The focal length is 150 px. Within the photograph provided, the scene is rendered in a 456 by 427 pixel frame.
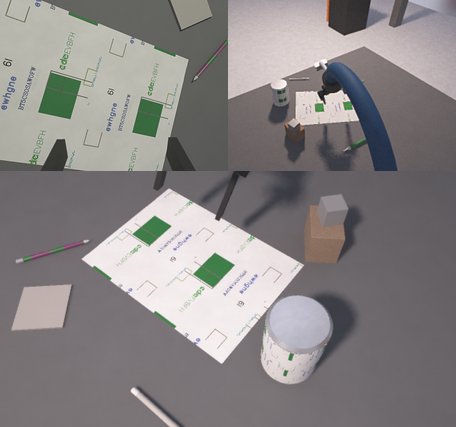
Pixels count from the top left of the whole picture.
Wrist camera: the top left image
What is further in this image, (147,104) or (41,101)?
(147,104)

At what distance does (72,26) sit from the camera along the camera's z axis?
0.695 ft

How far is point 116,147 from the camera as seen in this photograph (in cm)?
23.0

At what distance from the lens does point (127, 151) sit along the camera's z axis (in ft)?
0.770

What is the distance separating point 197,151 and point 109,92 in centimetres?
19.4

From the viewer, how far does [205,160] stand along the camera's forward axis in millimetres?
277

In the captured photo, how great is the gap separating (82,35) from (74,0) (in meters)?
0.048

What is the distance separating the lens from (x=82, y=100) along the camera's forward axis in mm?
216

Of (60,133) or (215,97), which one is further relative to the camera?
(215,97)

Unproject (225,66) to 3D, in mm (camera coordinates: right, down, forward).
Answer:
(212, -36, 290)

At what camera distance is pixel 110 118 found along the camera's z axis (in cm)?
22.7

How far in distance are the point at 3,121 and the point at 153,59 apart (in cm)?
22.7

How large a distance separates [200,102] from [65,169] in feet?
0.812

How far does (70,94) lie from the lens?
0.211 m

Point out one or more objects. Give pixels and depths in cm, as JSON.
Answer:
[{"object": "tile", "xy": [190, 11], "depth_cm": 26.3}, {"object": "pen", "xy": [211, 60], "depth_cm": 27.2}]

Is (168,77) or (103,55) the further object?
(168,77)

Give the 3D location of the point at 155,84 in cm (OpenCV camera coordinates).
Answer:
(6.9, -0.2, 24.8)

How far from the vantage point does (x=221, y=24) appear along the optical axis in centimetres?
28.8
